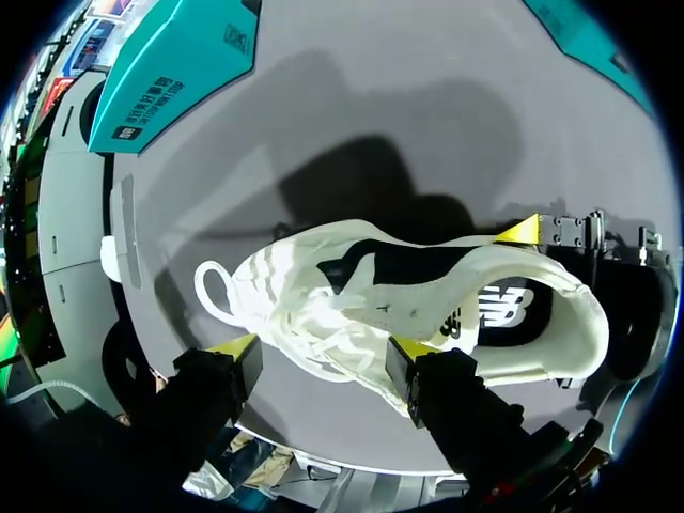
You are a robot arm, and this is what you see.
From where the picture was taken, the point at x=385, y=237 is about 0.18 m away.
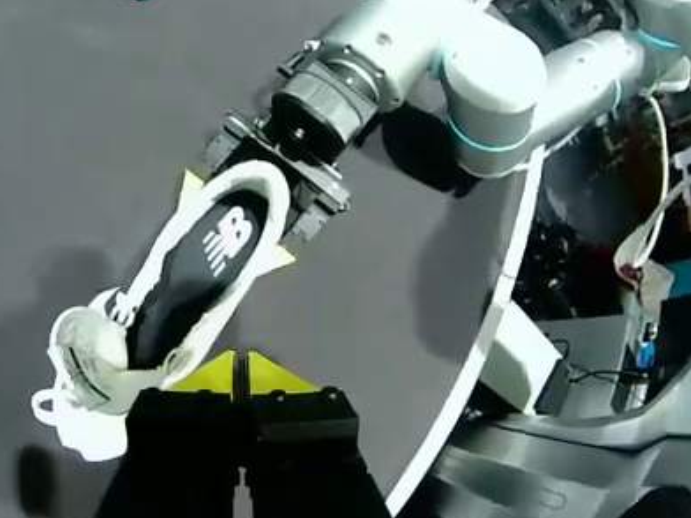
From where the picture was taken, the point at x=430, y=99 is about 0.50 m away.
